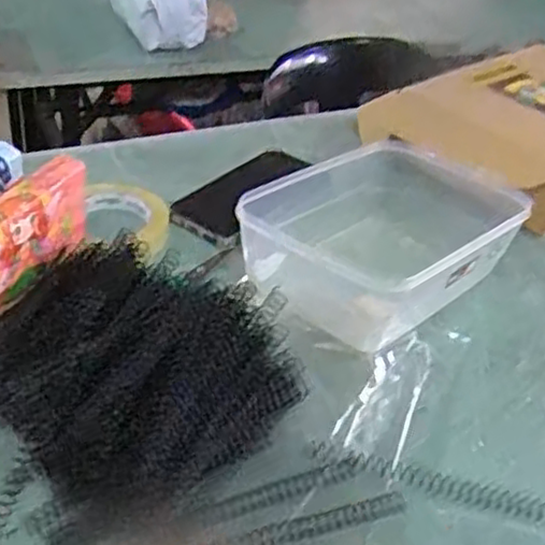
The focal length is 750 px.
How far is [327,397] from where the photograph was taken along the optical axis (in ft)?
1.70

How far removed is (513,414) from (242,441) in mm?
205

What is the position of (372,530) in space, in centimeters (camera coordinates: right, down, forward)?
(6.1, 15.7, 46.4)

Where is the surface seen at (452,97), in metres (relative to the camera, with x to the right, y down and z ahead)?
(0.200, -0.196, 0.853)

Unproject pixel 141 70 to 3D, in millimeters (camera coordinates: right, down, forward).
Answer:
(-234, -360, 1328)

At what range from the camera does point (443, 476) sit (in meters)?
0.50

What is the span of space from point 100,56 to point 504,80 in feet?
2.30

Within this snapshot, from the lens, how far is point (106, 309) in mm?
518

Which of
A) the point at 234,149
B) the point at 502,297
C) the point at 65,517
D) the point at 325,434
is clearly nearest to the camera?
the point at 65,517

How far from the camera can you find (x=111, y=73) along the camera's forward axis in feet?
4.30

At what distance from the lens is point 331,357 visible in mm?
547

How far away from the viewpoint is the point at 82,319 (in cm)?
51.3

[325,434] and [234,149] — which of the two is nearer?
[325,434]

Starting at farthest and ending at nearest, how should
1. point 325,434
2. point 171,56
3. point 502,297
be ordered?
1. point 171,56
2. point 502,297
3. point 325,434

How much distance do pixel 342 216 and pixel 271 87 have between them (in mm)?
719

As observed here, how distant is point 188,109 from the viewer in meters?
1.48

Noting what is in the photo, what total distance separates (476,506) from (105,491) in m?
0.23

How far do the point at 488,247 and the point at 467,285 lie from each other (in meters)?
0.04

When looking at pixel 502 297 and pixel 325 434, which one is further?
pixel 502 297

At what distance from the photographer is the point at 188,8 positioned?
1359mm

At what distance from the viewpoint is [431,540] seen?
464 millimetres

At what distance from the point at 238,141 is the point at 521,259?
32.4 centimetres

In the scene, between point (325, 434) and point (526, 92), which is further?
point (526, 92)
